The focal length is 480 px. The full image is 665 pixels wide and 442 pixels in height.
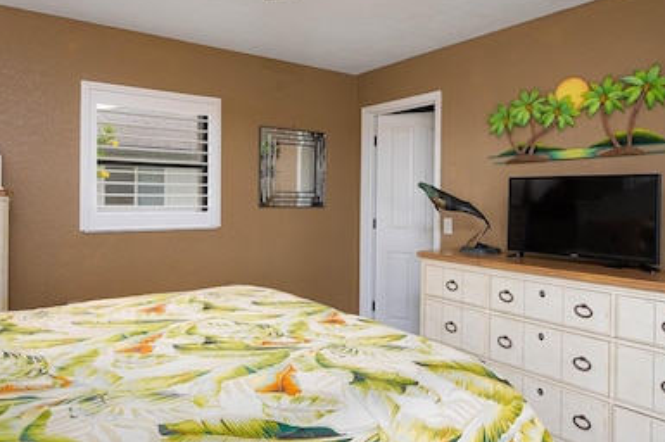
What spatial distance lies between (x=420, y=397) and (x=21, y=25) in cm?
330

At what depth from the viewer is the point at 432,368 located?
1.42 metres

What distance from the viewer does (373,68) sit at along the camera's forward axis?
14.7 ft

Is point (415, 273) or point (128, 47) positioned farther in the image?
point (415, 273)

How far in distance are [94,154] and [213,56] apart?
122 centimetres

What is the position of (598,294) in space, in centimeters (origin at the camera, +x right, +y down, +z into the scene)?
(128, 35, 245)

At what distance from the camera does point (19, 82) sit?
9.74 ft

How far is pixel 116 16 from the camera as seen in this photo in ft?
10.2

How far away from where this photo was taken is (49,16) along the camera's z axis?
10.0ft

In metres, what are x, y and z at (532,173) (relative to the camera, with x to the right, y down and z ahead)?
(1.33, -0.32, 3.32)

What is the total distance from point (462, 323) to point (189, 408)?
232 cm

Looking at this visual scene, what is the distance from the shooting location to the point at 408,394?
1.25 metres

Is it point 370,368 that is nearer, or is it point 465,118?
point 370,368

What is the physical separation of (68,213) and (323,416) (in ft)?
9.14

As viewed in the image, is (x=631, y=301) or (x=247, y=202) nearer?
(x=631, y=301)

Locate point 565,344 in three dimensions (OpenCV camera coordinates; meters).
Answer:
(1.19, 0.63, 2.58)

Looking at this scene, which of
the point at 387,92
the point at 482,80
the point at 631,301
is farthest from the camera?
the point at 387,92

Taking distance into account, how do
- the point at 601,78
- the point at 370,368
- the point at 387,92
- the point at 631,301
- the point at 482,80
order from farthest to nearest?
the point at 387,92 > the point at 482,80 > the point at 601,78 > the point at 631,301 > the point at 370,368

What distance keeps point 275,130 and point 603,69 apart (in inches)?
95.5

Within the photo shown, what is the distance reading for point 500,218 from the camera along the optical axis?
3.52m

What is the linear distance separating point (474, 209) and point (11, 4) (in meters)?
3.28

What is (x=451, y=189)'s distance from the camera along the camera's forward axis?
385 cm

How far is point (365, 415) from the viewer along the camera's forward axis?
114cm
